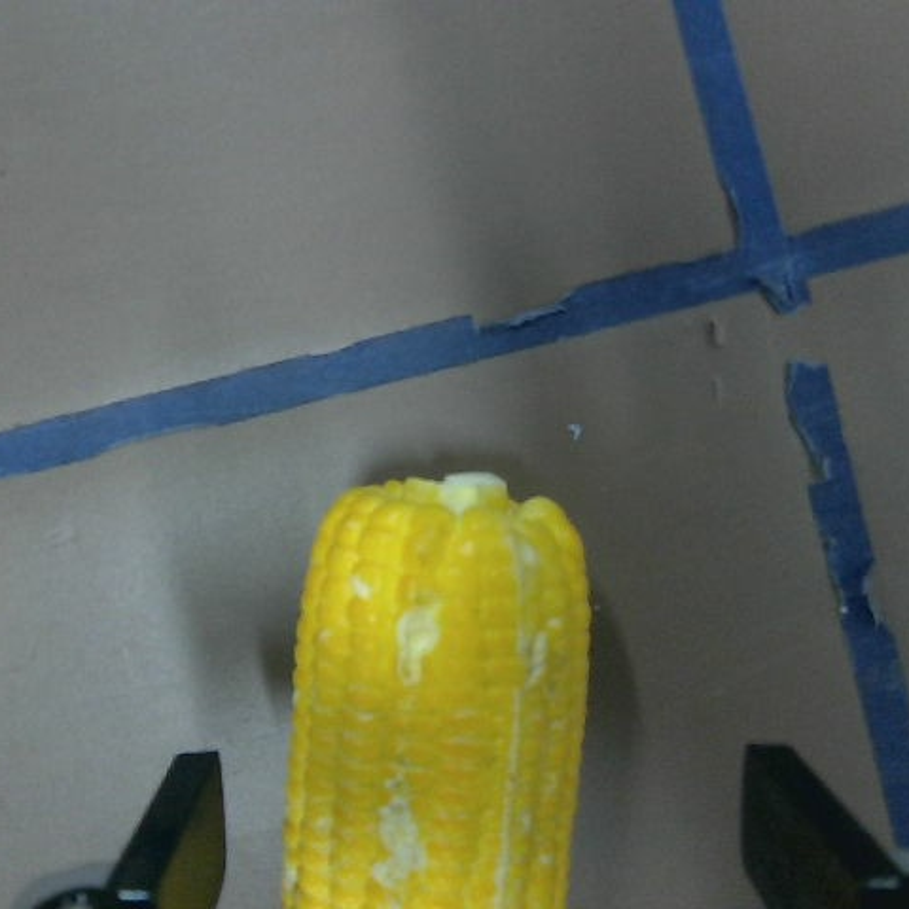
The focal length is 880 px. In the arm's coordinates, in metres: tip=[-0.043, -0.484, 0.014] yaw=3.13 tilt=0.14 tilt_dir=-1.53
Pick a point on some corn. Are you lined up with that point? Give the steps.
Corn: pixel (444, 654)
Spot straight below the gripper: (476, 772)
Gap right in the picture ~ -0.005 m
Gap up in the picture ~ 0.026 m
Picture right, in the arm's axes = (cos(yaw), sin(yaw)) = (cos(3.13), sin(3.13)) = (-1.000, 0.012)
Picture up, in the arm's axes = (-sin(yaw), cos(yaw)) = (-0.012, -1.000)
Move = gap right * picture right + gap up * picture up = -0.005 * (-1.000, 0.012) + 0.026 * (-0.012, -1.000) = (0.005, -0.026) m
New position = tip + move = (-0.043, -0.484) + (0.005, -0.026) = (-0.038, -0.510) m
Distance to move = sqrt(0.005**2 + (-0.026)**2) = 0.026 m
Lined up (within 0.02 m)? 0.026 >= 0.02, so no
